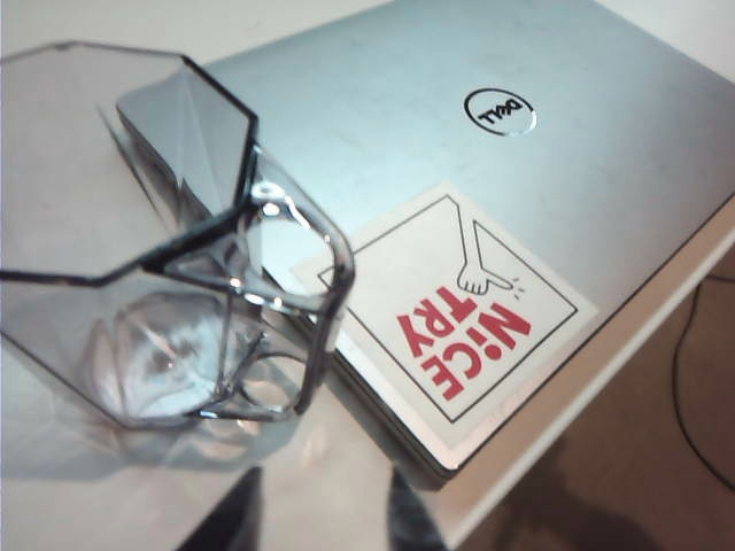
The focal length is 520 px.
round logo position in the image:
(x=500, y=110)
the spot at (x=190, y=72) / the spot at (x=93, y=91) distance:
6.0 cm
